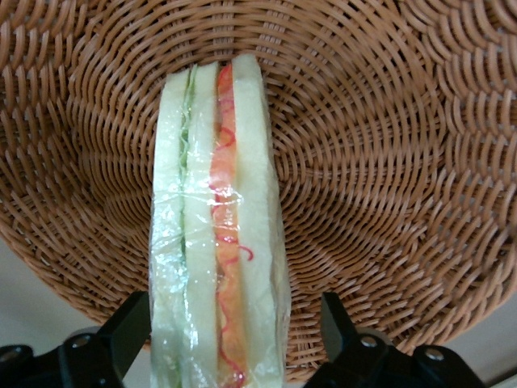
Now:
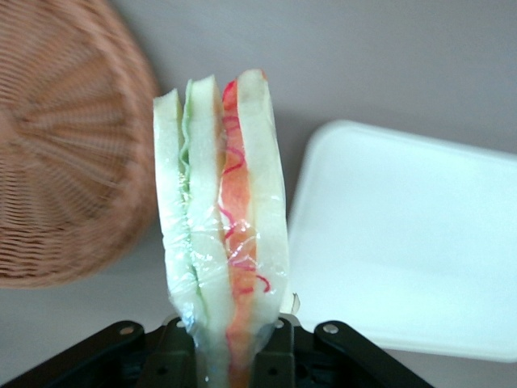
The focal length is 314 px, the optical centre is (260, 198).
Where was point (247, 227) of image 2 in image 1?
moved
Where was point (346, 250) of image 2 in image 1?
out of view
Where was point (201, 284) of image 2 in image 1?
moved
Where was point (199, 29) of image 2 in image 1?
out of view
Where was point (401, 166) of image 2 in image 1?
out of view
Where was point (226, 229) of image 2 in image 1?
moved
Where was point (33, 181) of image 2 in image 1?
hidden
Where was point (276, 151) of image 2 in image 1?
moved
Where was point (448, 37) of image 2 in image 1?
out of view
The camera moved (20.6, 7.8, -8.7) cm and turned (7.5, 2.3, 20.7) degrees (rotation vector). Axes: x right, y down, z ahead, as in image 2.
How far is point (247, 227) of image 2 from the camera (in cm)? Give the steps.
Same point in image 1: it moved, so can't triangulate
Estimated depth ≈ 10.0 cm
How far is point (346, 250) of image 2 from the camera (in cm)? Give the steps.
Same point in image 1: out of view, so can't triangulate
Estimated depth ≈ 35.0 cm
